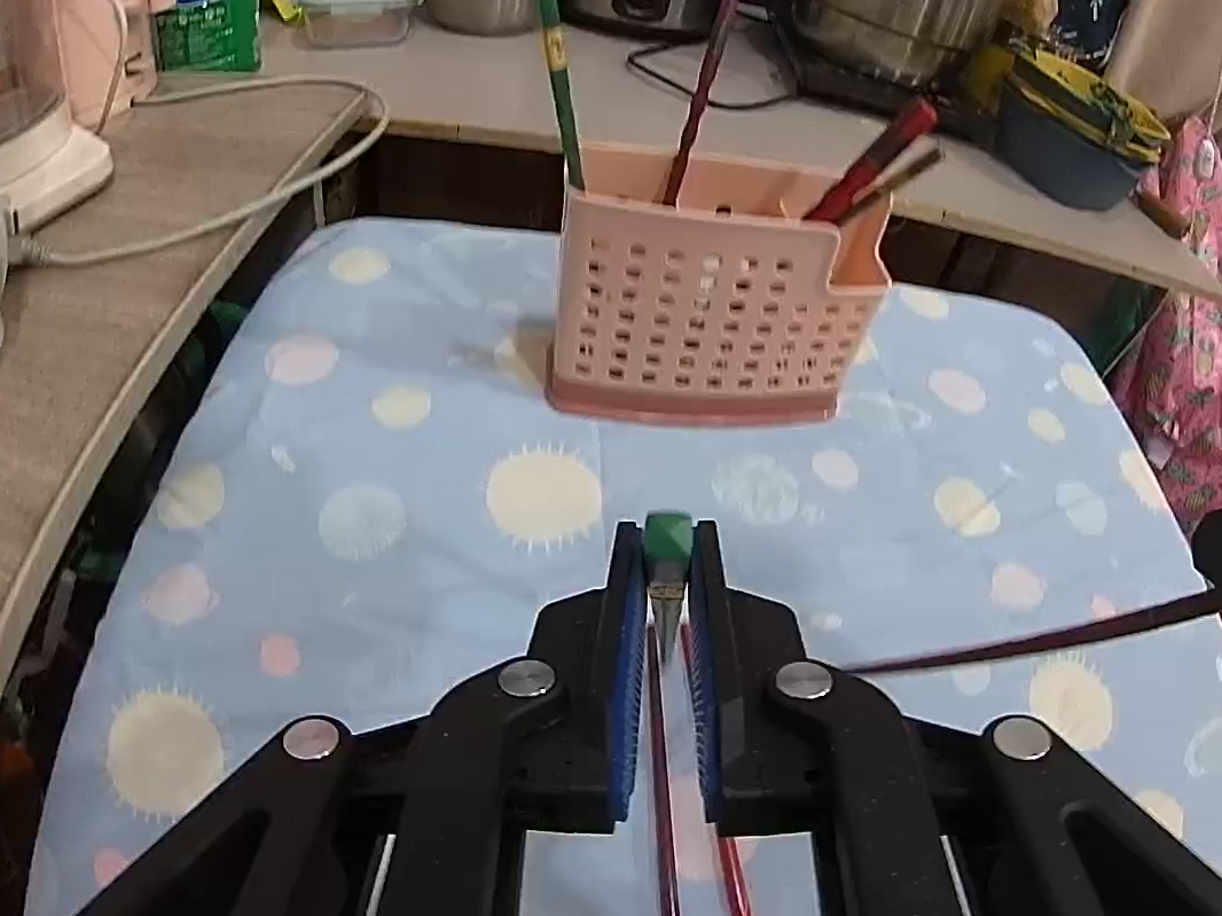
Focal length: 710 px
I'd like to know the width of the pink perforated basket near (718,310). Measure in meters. roughly 0.181m
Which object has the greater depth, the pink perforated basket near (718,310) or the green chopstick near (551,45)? the pink perforated basket
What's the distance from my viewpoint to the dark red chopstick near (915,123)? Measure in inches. roughly 12.0in
